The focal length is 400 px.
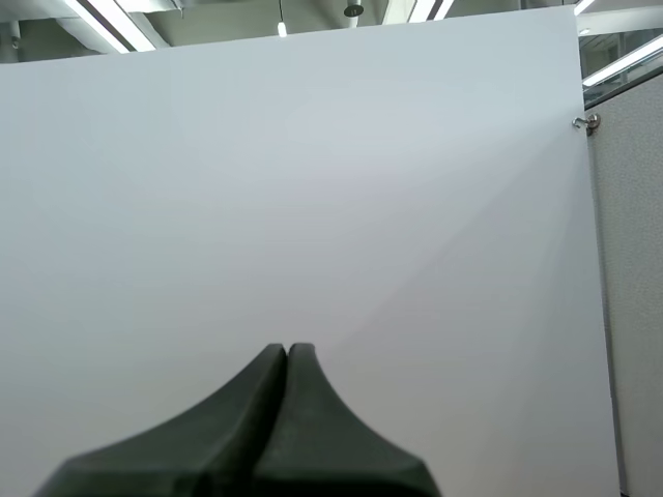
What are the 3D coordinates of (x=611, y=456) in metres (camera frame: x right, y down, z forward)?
(0.429, 0.318, 0.620)

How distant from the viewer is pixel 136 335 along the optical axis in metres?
0.586

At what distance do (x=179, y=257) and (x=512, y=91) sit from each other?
52.9 cm

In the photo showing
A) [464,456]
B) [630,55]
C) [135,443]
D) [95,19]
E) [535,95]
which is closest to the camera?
[135,443]

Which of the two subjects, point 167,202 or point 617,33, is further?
point 617,33

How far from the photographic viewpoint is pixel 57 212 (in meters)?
0.577

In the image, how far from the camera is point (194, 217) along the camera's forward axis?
0.575m

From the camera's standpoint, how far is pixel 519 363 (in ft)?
1.978

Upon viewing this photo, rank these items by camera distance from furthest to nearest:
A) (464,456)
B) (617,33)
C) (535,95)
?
(617,33), (464,456), (535,95)

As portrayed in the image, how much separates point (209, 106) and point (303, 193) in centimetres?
18.0

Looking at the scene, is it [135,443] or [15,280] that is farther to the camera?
[15,280]

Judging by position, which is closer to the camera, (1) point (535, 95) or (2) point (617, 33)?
(1) point (535, 95)

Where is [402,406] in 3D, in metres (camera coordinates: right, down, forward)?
(0.100, 0.233, 0.604)

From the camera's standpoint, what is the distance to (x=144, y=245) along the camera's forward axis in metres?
0.578

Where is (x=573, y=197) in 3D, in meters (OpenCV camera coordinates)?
(0.343, -0.080, 0.577)

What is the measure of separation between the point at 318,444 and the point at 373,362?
0.555 m

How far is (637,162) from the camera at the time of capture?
20.11 inches

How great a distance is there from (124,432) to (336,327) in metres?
0.357

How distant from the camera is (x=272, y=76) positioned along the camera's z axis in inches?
22.00

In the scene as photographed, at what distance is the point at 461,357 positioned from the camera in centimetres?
59.9

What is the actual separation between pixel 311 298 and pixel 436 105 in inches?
12.90

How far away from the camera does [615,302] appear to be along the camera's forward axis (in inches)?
23.18

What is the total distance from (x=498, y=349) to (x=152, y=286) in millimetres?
520
